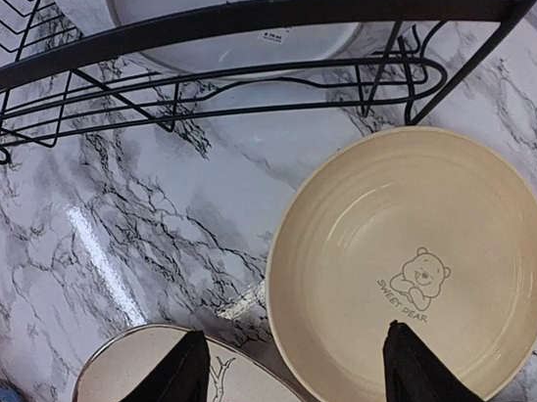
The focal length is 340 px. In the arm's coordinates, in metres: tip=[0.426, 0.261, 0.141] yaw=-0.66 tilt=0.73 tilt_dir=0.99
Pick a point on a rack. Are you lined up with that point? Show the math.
Rack: pixel (52, 90)
Going straight down, the gripper lands at: (306, 301)
Offset right in the picture ≈ -0.255 m
Offset up in the picture ≈ 0.185 m
Picture right, in the arm's axes = (cos(yaw), sin(yaw)) = (cos(-0.66), sin(-0.66)) = (0.790, -0.613)
Picture up, in the arm's axes = (-sin(yaw), cos(yaw)) = (0.613, 0.790)
Move = offset right * picture right + offset up * picture up = -0.255 * (0.790, -0.613) + 0.185 * (0.613, 0.790) = (-0.088, 0.302) m
Goal = tip + move = (0.426, 0.261) + (-0.088, 0.302) = (0.338, 0.563) m
Length of the move = sqrt((-0.088)^2 + 0.302^2) = 0.315 m
Lined up (within 0.02 m)? 0.315 >= 0.02, so no
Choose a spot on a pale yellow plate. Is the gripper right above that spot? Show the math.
Pale yellow plate: pixel (415, 229)
Going straight down, the gripper lands at: (306, 301)
Offset right in the picture ≈ 0.076 m
Offset up in the picture ≈ 0.045 m
Picture right, in the arm's axes = (cos(yaw), sin(yaw)) = (cos(-0.66), sin(-0.66)) = (0.790, -0.613)
Picture up, in the arm's axes = (-sin(yaw), cos(yaw)) = (0.613, 0.790)
Move = offset right * picture right + offset up * picture up = 0.076 * (0.790, -0.613) + 0.045 * (0.613, 0.790) = (0.088, -0.011) m
Goal = tip + move = (0.426, 0.261) + (0.088, -0.011) = (0.514, 0.250) m
Length of the move = sqrt(0.088^2 + (-0.011)^2) = 0.089 m
Lined up (within 0.02 m)? 0.089 >= 0.02, so no
